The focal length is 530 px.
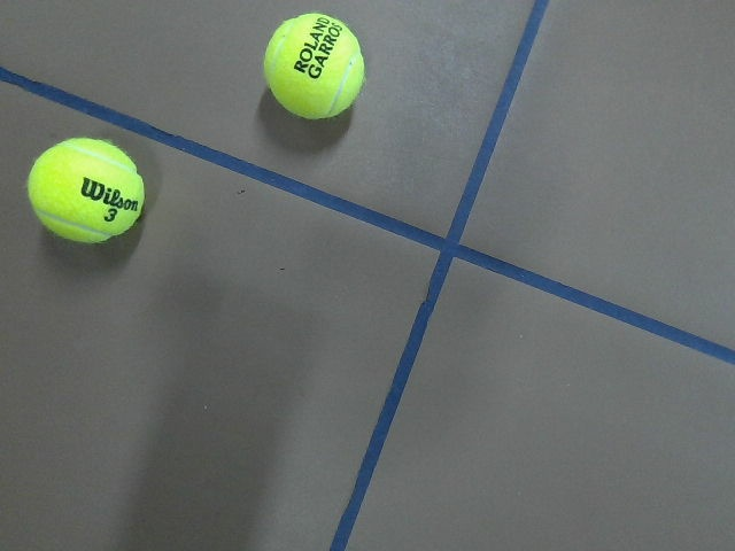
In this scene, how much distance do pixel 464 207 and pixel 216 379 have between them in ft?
0.724

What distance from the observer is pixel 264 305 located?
38.5 cm

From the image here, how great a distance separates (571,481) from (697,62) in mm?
339

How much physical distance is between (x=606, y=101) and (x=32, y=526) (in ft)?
1.707

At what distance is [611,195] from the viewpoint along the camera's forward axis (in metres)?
0.404

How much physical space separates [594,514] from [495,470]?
7.9 centimetres

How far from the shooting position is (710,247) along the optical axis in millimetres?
404

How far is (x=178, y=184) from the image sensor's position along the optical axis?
39.0 centimetres

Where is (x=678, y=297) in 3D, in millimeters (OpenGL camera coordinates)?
(233, -18, -400)

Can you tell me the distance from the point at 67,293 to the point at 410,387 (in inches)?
10.06

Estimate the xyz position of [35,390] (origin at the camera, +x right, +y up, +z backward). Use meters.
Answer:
(-0.235, -0.083, -0.373)

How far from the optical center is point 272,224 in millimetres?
391

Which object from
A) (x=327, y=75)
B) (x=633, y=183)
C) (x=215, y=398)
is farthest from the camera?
(x=633, y=183)

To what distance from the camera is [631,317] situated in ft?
1.299

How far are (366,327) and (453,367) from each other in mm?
69

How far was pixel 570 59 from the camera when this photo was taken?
1.355 ft

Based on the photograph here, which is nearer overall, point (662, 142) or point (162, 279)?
point (162, 279)

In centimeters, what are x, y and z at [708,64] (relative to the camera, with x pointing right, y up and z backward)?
(26.8, 16.5, -41.8)

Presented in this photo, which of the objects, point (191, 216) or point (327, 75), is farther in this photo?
point (191, 216)

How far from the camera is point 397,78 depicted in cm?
40.5

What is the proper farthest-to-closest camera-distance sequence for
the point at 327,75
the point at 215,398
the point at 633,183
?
the point at 633,183
the point at 215,398
the point at 327,75

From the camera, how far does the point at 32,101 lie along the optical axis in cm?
39.2
